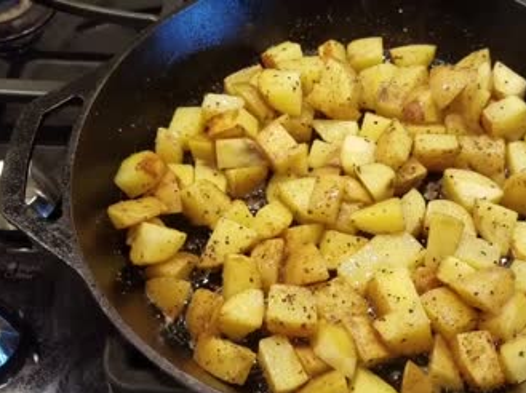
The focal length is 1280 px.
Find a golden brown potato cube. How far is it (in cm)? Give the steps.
Location: (486, 288)
Edges: (453, 289), (514, 285)
Size in the image = sqrt((514 - 453)**2 + (289 - 285)**2) = 61 px
Physical size ~ 3.1 cm
Depth = focal length * physical size / size in the image = 1280 * 3.1 / 61 = 65.0 cm
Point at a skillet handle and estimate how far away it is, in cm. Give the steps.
Location: (19, 171)
Edges: (34, 240), (48, 93)
Size in the image = sqrt((48 - 34)**2 + (240 - 93)**2) = 148 px
Physical size ~ 7.1 cm
Depth = focal length * physical size / size in the image = 1280 * 7.1 / 148 = 61.4 cm
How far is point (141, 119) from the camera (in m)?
0.732
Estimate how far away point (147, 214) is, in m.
0.688
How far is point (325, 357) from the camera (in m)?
0.644
